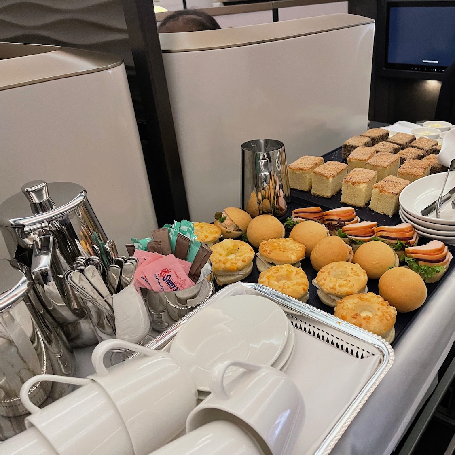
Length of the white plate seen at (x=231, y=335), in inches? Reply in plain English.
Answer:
The longest side of the white plate seen at (x=231, y=335) is approximately 5.2 in.
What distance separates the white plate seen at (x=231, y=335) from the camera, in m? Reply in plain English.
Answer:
Measured from the camera, the white plate seen at (x=231, y=335) is 0.572 m away.
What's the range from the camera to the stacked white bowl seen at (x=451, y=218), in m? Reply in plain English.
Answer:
The camera sees the stacked white bowl seen at (x=451, y=218) at a depth of 0.852 m.
